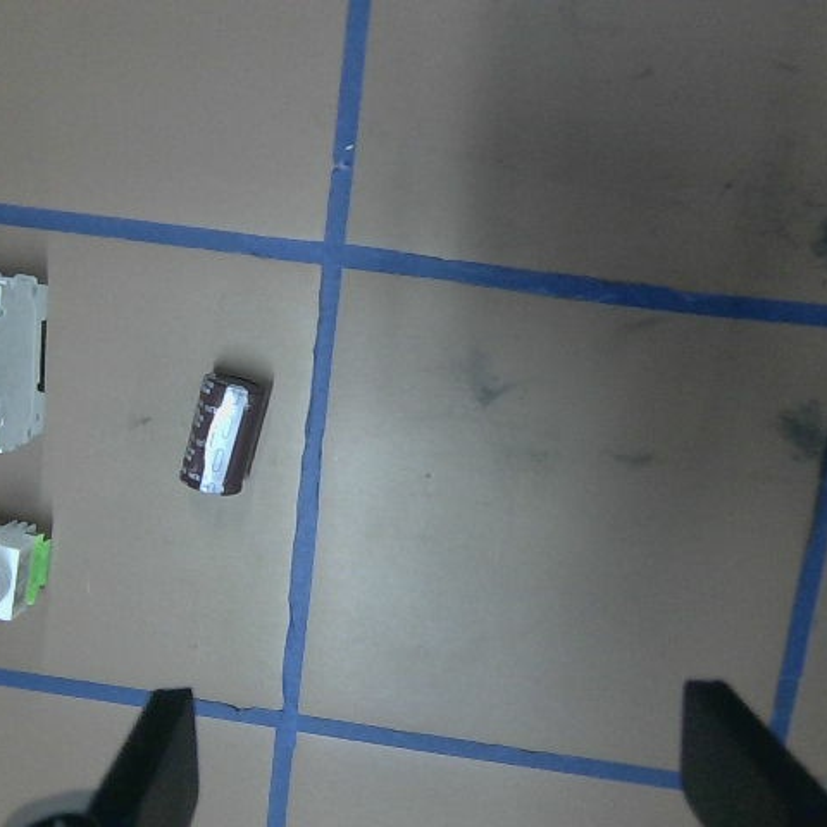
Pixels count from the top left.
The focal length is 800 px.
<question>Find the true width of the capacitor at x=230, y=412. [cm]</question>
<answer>3.0</answer>
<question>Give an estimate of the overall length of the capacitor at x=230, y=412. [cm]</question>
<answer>5.4</answer>
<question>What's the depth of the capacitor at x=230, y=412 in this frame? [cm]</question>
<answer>35.6</answer>
